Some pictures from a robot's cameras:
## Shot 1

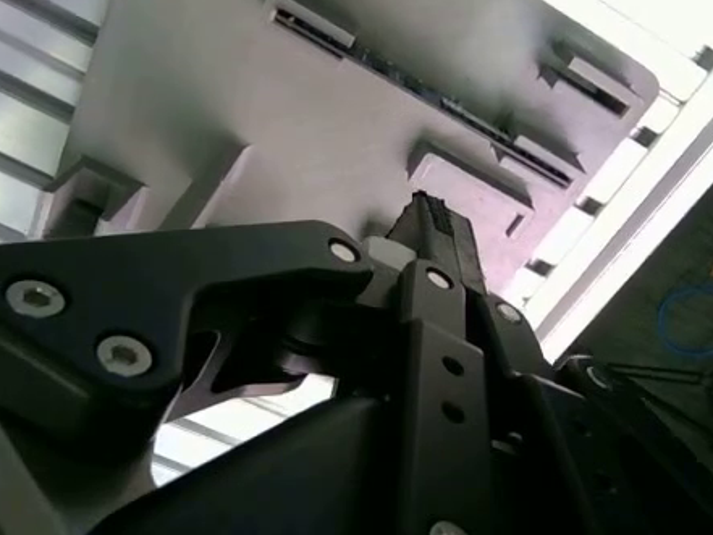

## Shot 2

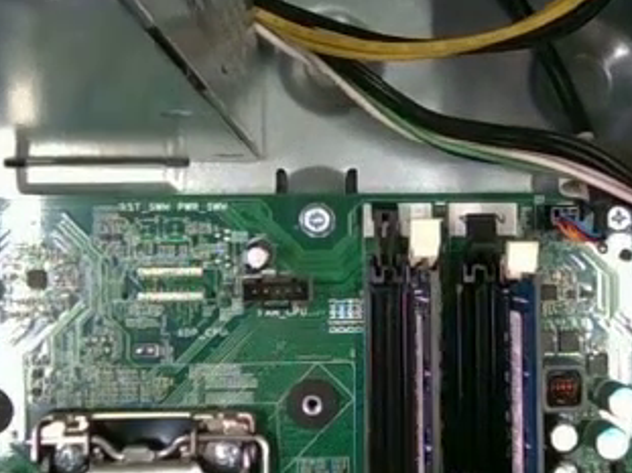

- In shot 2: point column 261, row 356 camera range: 19.1cm
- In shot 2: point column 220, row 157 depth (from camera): 19.2cm
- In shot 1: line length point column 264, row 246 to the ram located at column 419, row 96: 16.9cm
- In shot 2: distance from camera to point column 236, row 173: 19.9cm
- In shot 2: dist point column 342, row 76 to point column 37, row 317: 9.0cm
